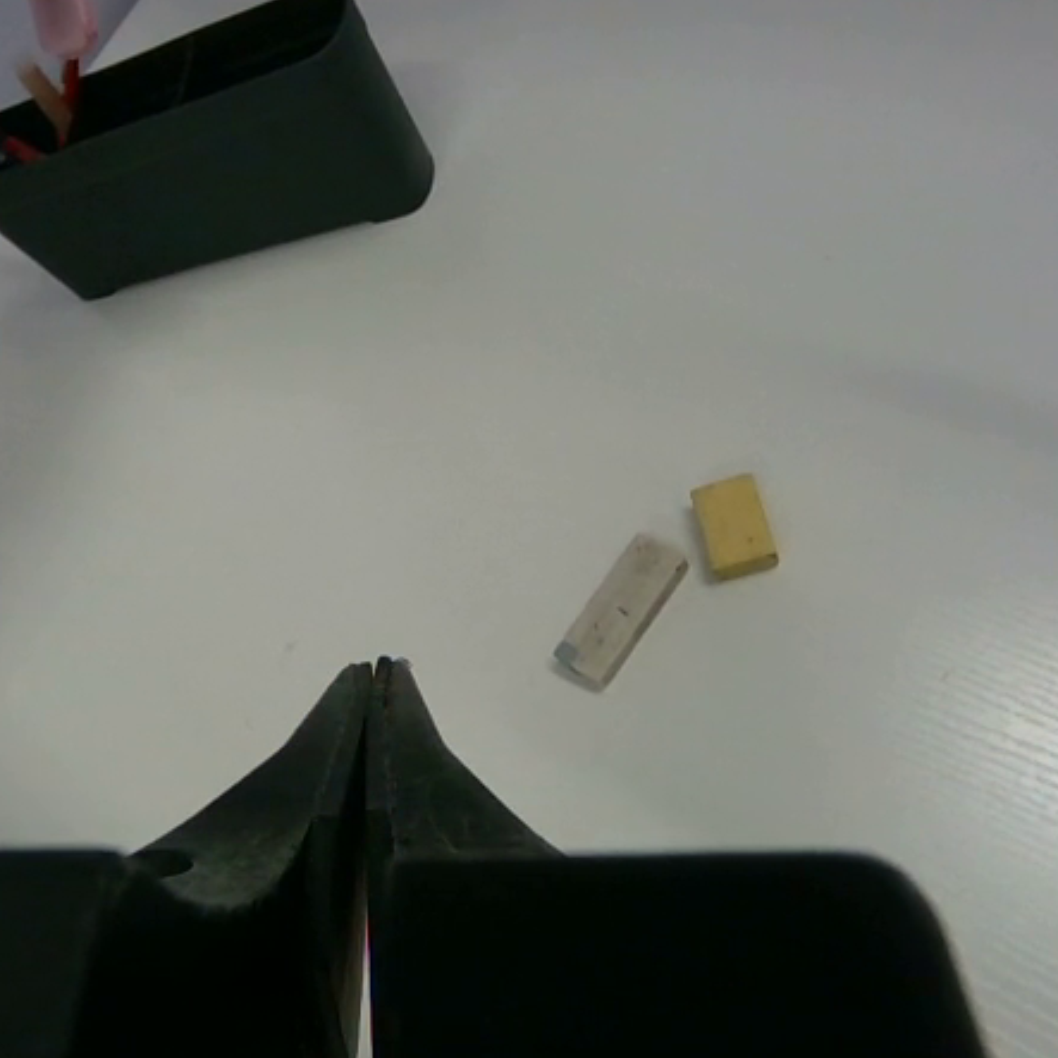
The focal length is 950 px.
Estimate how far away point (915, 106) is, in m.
0.371
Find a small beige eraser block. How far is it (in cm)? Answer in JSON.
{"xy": [646, 579], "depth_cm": 33.1}
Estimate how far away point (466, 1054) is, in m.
0.029
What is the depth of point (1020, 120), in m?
0.350
